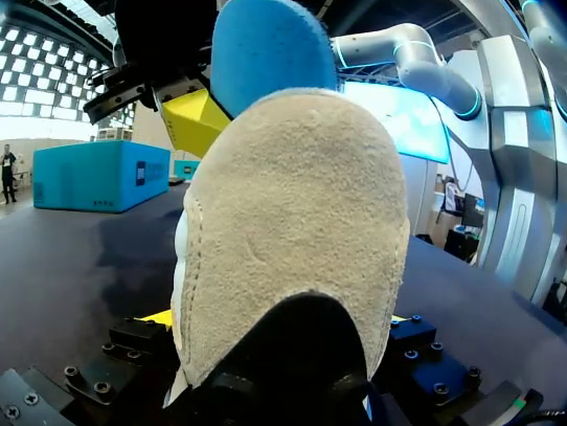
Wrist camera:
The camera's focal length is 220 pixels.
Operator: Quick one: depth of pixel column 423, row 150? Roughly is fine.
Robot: 157 centimeters
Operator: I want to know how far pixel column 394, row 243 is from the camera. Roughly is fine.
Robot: 6 centimeters
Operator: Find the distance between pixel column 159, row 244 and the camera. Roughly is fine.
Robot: 24 centimeters
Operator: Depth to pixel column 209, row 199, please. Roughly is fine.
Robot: 6 centimeters
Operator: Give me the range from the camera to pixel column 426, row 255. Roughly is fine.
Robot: 33 centimeters
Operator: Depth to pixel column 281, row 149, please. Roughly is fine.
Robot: 6 centimeters
